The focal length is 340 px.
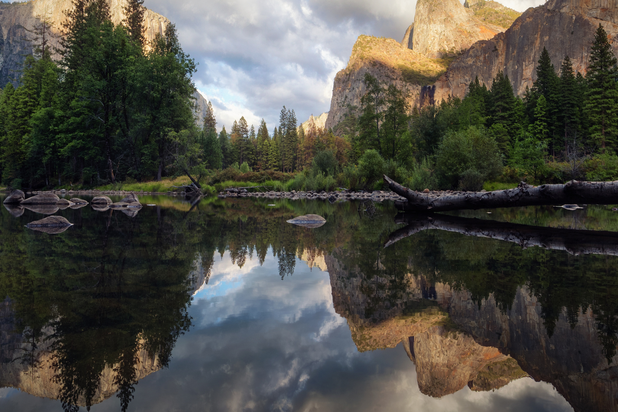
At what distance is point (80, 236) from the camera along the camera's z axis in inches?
232

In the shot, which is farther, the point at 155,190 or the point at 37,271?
the point at 155,190

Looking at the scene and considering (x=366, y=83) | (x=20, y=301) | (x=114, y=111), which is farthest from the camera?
(x=366, y=83)

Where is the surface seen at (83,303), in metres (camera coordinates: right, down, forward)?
(-1.90, 0.80, 2.70)

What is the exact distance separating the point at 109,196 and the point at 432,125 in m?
29.7

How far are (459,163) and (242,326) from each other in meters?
22.5

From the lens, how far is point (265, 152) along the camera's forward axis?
76623 mm

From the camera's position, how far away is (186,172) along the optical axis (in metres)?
26.3

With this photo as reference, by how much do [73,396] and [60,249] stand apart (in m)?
4.08

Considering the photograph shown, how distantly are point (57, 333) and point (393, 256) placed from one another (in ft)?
13.2

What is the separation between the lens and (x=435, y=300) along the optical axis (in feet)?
10.5

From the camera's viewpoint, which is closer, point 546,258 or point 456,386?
point 456,386

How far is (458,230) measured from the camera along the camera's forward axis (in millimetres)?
7745

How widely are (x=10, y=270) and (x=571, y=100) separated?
57909 mm

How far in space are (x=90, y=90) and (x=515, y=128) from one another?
170 feet

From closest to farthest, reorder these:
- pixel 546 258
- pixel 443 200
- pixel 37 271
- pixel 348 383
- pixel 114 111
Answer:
pixel 348 383, pixel 37 271, pixel 546 258, pixel 443 200, pixel 114 111

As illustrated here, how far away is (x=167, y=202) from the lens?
1703 cm

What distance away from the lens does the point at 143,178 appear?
28773 millimetres

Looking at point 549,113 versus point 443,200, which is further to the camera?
point 549,113

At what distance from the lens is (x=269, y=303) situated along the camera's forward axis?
125 inches

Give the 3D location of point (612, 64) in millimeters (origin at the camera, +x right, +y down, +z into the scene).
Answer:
(33775, -16131, 41860)

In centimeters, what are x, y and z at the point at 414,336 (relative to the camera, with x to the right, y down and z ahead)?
(70, 89, 249)

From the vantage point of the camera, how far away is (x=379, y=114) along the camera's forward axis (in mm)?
30411
